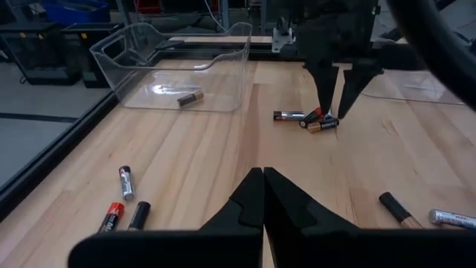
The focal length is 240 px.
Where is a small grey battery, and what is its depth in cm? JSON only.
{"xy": [124, 170], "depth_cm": 29.9}
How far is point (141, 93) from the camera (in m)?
0.412
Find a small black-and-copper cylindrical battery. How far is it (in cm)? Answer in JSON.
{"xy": [194, 97], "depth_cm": 40.5}
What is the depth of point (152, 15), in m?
3.248
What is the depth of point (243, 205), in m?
0.069
